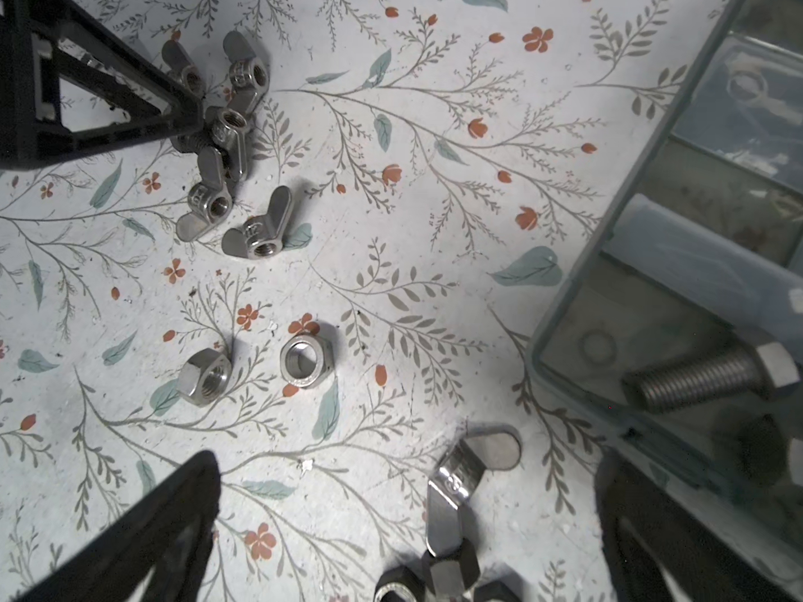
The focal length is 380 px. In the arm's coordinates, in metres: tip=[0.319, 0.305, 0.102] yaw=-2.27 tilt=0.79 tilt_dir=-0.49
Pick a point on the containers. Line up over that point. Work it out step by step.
Containers: at (705, 253)
Going straight down, the gripper lands at: (442, 428)
Offset right in the image ≈ 0.098 m
Offset up in the image ≈ 0.059 m
Image right, in the arm's axes = (cos(yaw), sin(yaw)) = (cos(-2.27), sin(-2.27)) = (-0.644, -0.765)
Image up, in the arm's axes = (-sin(yaw), cos(yaw)) = (0.765, -0.644)
Move = offset right · image right + offset up · image up = 0.098 · (-0.644, -0.765) + 0.059 · (0.765, -0.644) = (-0.018, -0.113) m
Target = tip + move = (0.319, 0.305) + (-0.018, -0.113) = (0.301, 0.192) m
Distance to move = √((-0.018)² + (-0.113)²) = 0.114 m
Already lined up (within 0.02 m)? 0.114 ≥ 0.02, so no
